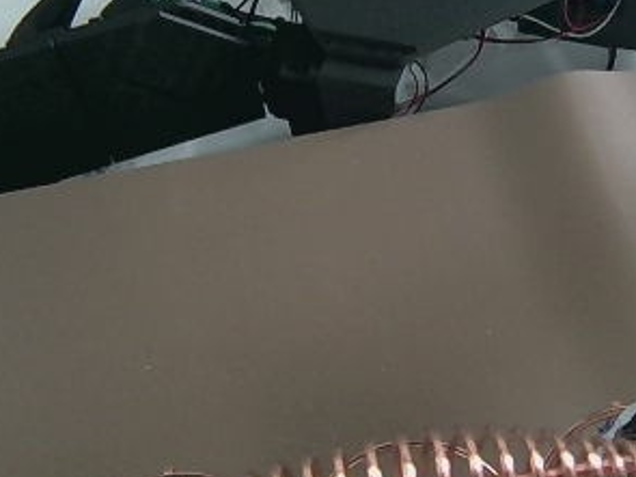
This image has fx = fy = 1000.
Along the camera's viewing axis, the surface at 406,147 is 64.8 cm out.
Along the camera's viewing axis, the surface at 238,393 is 57.5 cm out.
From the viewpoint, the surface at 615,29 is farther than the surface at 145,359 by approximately 12.8 cm.
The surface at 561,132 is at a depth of 64.0 cm.
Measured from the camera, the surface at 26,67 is 63.1 cm away.
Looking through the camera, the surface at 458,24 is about 66.2 cm away.
